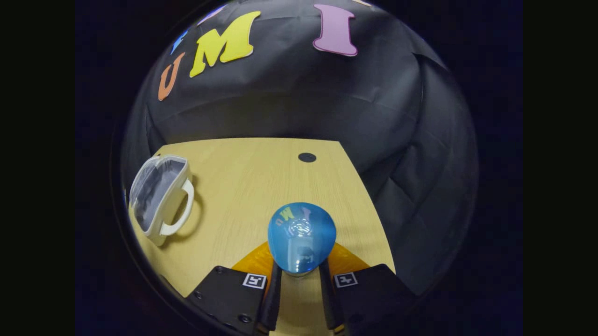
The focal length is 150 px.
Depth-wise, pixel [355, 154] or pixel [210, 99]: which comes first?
pixel [210, 99]

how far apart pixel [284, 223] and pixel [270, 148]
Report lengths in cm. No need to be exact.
44

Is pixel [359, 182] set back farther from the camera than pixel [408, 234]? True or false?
false

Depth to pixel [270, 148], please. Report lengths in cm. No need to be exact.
50

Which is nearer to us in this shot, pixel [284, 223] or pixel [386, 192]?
pixel [284, 223]

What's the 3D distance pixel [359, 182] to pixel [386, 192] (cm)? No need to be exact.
60

